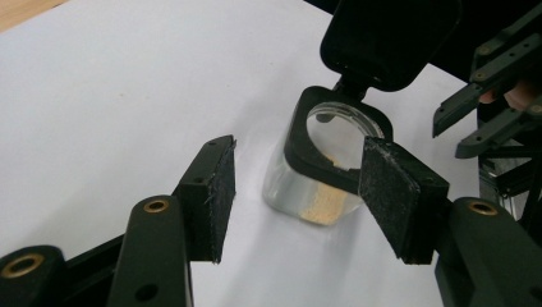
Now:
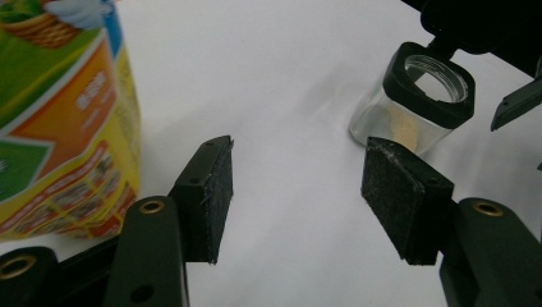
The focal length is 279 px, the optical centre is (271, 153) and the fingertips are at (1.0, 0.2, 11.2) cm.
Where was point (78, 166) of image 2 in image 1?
out of view
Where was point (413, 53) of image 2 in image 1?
[318, 102]
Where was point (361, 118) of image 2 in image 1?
[273, 181]
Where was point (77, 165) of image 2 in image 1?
out of view
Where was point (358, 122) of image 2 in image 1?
[271, 185]
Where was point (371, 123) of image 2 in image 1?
[286, 186]
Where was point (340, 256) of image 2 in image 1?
out of view
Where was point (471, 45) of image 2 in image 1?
[384, 80]
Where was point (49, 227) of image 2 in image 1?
out of view
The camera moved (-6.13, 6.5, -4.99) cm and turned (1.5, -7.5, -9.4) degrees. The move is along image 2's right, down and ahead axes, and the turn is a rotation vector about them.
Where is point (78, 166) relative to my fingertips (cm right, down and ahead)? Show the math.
Same point in image 1: out of view, so can't triangulate
Depth by eye ≈ 11.7 cm
Right of the camera = (x − centre x) × depth ÷ focal length = (78 − 271) × 11.7 ÷ 279 = -8.1 cm
Down from the camera = (y − centre y) × depth ÷ focal length = (166 − 153) × 11.7 ÷ 279 = 0.5 cm
Offset = (right, down, depth) − fingertips = (-8.1, 0.5, 11.7) − (1.0, 0.2, 11.2) = (-9.1, 0.3, 0.5) cm
Would the fingertips close on that exact spot? no
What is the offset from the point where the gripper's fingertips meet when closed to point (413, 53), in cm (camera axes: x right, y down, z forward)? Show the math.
Same point in image 1: (318, 102)
Lens distortion: small
Without the rotation = (318, 102) rotated by (-1.5, 7.5, 9.4) degrees = (364, 120)
Parallax in y = 120 − 53 = 67 px
Pixels from centre = 120 − 153 = -33 px
Depth = (focal length × move down − pixels from centre × move ahead) ÷ parallax = (279 × 6.5 − (-33) × (-4.99)) ÷ 67 = (1813.5 − 164.67) ÷ 67 = 1648.83 ÷ 67 = 24.6 cm
Right of the camera ≈ 12.8 cm
Down from the camera ≈ -8.9 cm
Offset = (right, down, depth) − fingertips = (12.8, -8.9, 24.6) − (1.0, 0.2, 11.2) = (11.8, -9.1, 13.4) cm
Would the fingertips close on that exact spot? no
